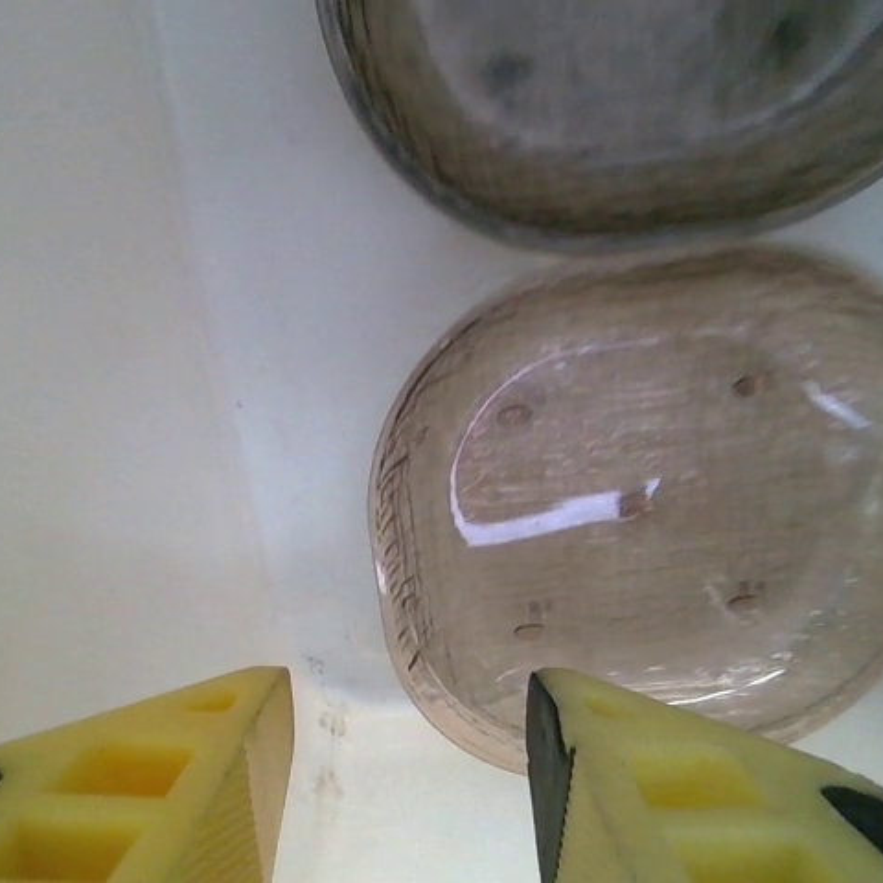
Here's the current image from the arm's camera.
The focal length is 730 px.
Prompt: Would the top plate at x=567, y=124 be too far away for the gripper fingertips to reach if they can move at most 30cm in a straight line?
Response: no

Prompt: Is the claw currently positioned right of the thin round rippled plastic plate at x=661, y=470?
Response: no

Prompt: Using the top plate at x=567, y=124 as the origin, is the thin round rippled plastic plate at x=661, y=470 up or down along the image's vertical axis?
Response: down

